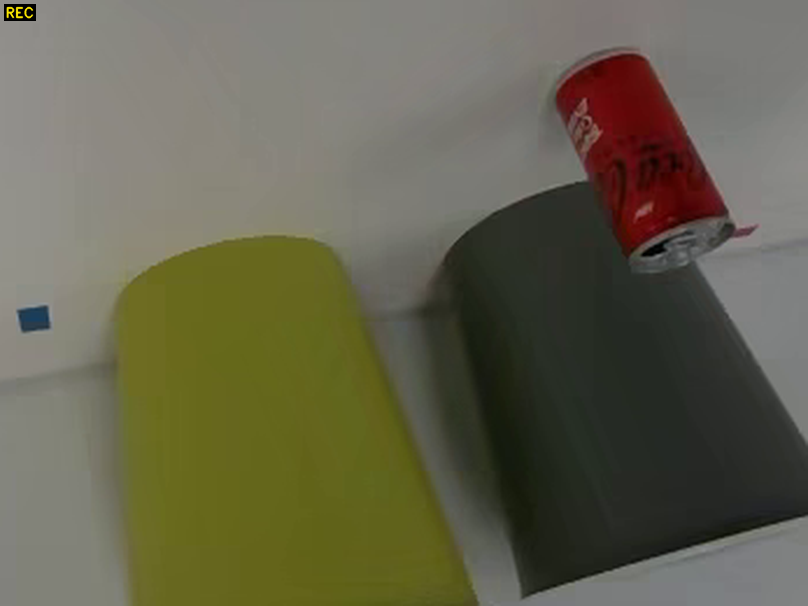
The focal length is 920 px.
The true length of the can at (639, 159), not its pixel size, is 11.1 cm.
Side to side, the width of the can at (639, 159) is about 5.2 cm.
